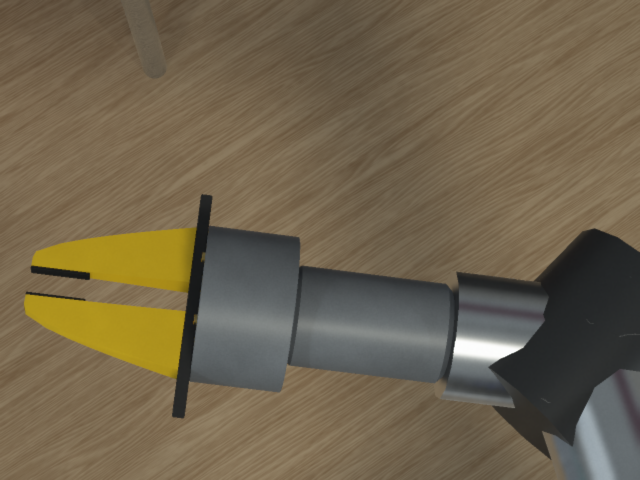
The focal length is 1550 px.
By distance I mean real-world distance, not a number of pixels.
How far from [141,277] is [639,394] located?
24.5 cm

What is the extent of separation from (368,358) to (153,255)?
0.386 feet

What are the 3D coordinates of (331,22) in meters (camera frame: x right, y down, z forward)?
(0.013, -0.255, 1.814)

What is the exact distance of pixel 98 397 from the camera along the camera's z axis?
5.603ft

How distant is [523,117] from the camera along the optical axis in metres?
1.786

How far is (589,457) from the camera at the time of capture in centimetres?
72.0

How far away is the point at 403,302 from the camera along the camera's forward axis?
0.745m

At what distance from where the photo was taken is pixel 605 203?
176.1cm

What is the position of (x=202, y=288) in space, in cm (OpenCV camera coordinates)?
(-5.5, 2.3, 72.1)

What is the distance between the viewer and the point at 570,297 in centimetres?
74.4

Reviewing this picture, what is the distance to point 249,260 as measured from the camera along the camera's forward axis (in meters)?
0.730

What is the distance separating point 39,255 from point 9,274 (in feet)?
3.305

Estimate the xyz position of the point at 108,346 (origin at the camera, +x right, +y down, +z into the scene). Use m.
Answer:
(-0.101, 0.051, 0.737)

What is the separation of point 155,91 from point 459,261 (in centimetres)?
40.2

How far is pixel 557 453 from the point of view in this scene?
739mm

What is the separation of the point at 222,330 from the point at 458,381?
0.117 metres

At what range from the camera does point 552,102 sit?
5.873 feet

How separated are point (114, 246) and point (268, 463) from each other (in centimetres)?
95.8
